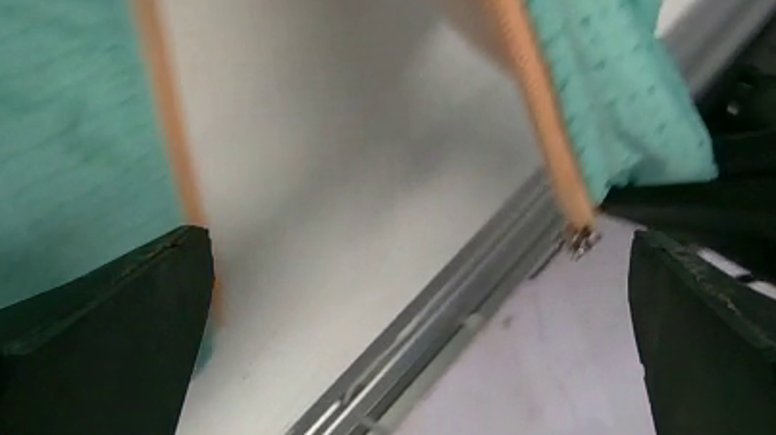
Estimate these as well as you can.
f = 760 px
Query: Is the part of the fabric near (x=6, y=158) lost if only the left half of the frame is kept?
Result: no
Query: Suppose another picture is butted against this photo's left edge. Is the fabric near (x=6, y=158) nearer that shared border than the opposite edge?
Result: yes
